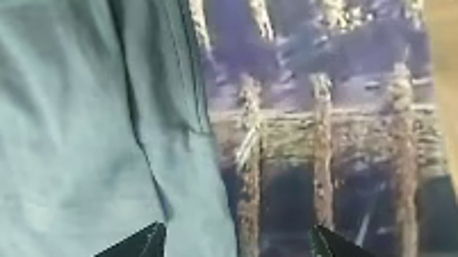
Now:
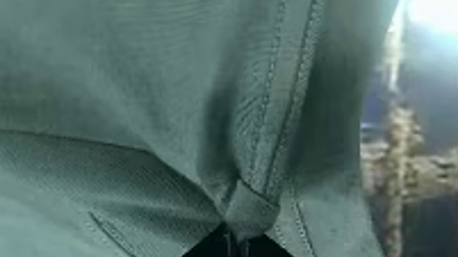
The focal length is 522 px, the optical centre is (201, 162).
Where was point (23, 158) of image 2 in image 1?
out of view
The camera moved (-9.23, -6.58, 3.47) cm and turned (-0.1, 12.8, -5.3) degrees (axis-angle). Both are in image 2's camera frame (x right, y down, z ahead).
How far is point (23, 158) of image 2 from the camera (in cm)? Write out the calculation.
Match in image 1: out of view, so can't triangulate
Estimated depth ≈ 17.4 cm
